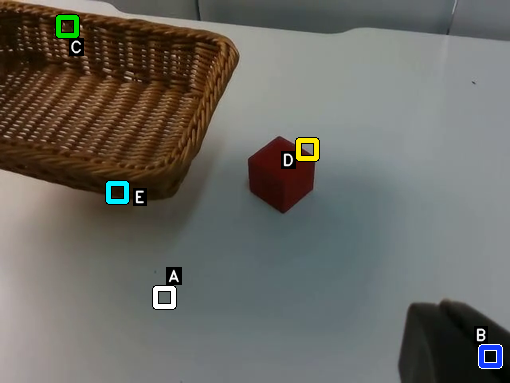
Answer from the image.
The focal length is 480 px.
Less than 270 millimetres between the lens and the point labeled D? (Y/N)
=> N
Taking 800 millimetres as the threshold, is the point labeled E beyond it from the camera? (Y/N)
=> N
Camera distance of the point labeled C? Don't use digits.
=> five hundred thirty millimetres
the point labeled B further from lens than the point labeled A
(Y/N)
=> N
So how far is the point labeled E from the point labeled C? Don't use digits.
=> two hundred forty-six millimetres
